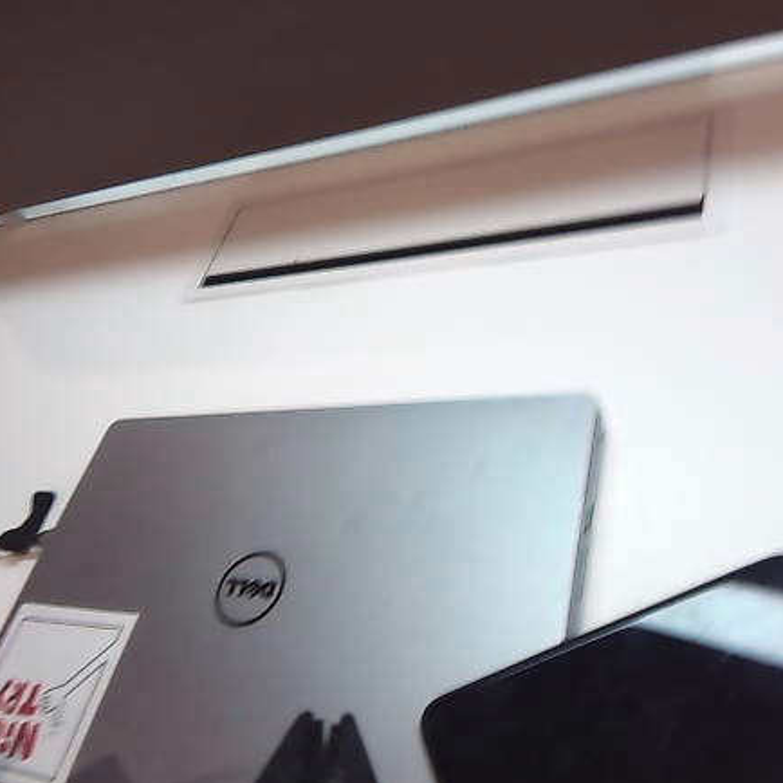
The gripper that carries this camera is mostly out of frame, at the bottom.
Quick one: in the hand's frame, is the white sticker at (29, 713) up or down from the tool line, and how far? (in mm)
Move the gripper 259 mm down.
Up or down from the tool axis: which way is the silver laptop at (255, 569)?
Move down.
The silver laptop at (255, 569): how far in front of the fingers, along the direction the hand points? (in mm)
The silver laptop at (255, 569) is 253 mm ahead.
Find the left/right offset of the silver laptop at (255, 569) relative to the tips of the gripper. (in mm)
73 mm left, approximately.
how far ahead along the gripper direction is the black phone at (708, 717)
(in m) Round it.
It's 0.13 m.
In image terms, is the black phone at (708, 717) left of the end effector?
No.
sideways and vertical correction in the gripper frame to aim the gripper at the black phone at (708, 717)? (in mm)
It's 112 mm right and 156 mm down.
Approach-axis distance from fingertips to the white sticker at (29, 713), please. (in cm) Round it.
The white sticker at (29, 713) is 22 cm ahead.
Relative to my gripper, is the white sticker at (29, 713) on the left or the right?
From what I can see, left.
